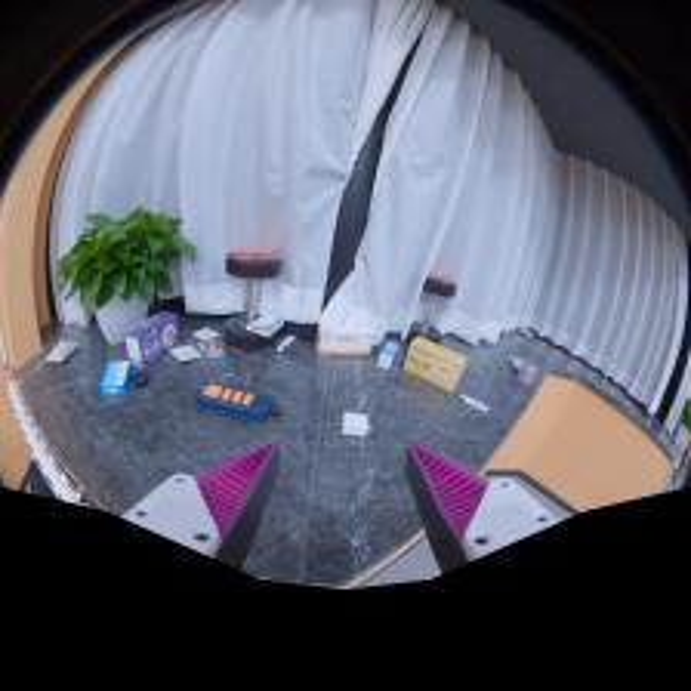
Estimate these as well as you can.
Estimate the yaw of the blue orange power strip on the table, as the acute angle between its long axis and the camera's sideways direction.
Approx. 1 deg.

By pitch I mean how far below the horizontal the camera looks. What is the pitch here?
Approx. 26 deg.

